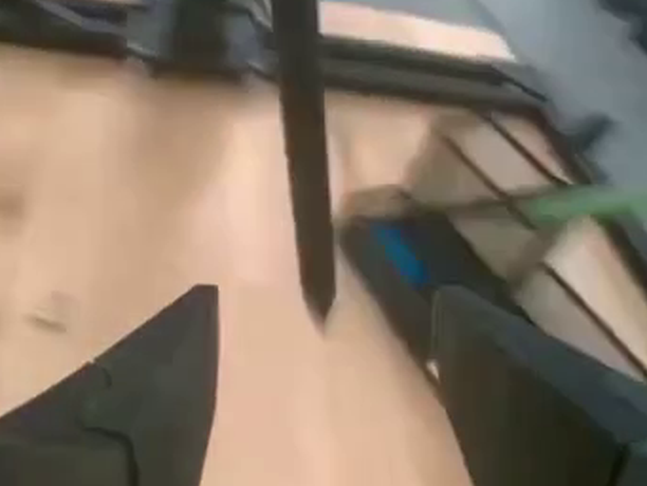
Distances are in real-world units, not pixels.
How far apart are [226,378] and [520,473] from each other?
29.5 cm

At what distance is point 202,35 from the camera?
528 mm

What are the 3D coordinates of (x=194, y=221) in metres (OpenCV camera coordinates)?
(-0.093, -0.016, 0.433)

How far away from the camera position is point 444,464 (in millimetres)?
367

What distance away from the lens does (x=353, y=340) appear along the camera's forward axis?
1.332 ft

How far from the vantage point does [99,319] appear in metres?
0.36

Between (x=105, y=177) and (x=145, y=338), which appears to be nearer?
(x=145, y=338)

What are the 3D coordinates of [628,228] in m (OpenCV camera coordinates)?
(0.263, -0.013, 0.559)

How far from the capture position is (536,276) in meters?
0.44

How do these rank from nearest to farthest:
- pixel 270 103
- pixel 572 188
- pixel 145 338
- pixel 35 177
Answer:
pixel 145 338 → pixel 572 188 → pixel 35 177 → pixel 270 103

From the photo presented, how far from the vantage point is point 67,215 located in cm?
40.0

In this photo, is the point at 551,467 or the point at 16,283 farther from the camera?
the point at 16,283

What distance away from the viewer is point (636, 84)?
304.1cm

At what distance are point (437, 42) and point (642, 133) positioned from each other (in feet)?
7.67

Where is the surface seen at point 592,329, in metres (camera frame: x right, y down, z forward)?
(0.172, 0.055, 0.416)

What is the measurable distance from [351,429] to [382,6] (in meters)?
2.66

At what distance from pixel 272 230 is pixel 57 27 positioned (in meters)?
0.27

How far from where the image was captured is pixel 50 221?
0.39 m

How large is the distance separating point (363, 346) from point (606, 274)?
0.24m

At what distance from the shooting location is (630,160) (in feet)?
8.30

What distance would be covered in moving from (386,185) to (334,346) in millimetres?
175

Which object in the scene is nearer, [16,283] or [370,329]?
[16,283]

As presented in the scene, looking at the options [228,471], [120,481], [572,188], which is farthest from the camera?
[572,188]
